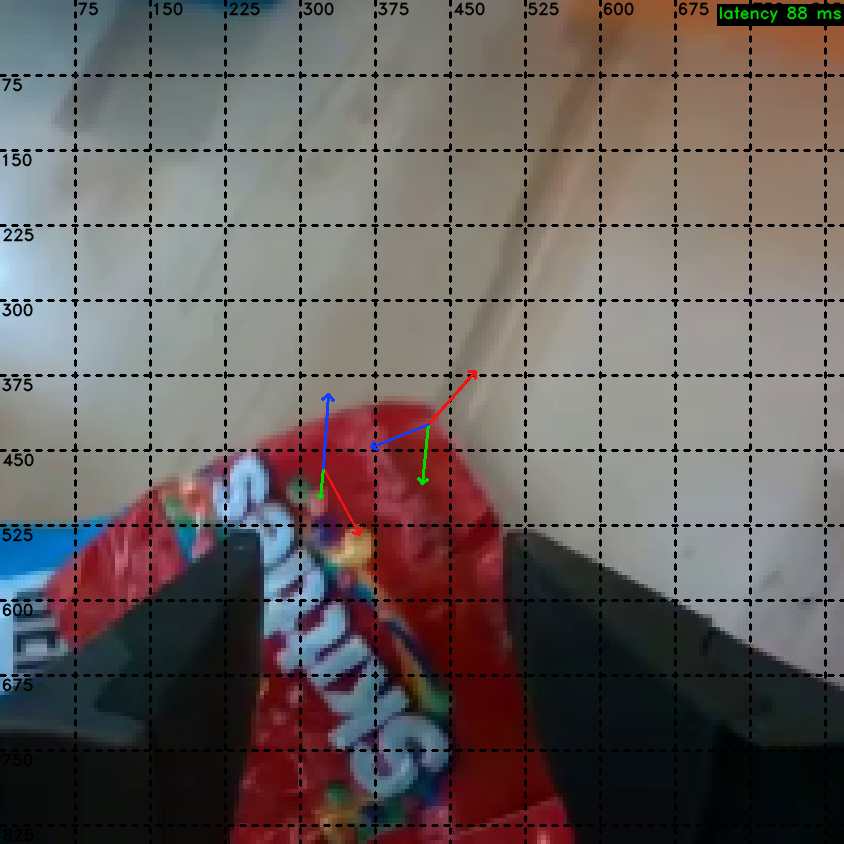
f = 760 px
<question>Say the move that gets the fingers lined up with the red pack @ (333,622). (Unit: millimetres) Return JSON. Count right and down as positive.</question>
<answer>{"right_mm": -7, "down_mm": 12}</answer>
